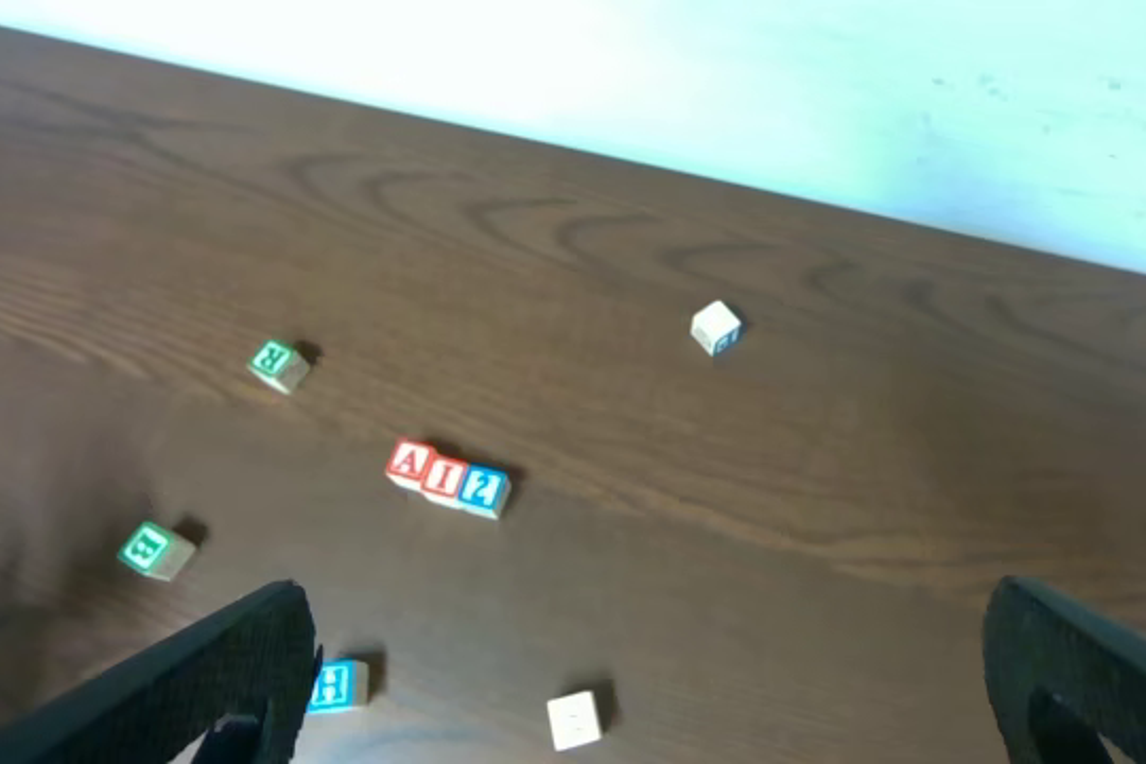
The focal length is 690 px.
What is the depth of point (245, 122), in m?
0.723
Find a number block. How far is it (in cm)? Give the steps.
Location: (279, 368)
Opposite edges: (258, 350), (299, 380)
Size in the image = √((299 - 258)² + (380 - 350)²) = 51 px
Real size ≈ 4.0 cm
Depth = focal length · real size / size in the image = 690 · 4.0 / 51 = 54.1 cm
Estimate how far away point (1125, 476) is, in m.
0.560
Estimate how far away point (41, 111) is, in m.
0.726
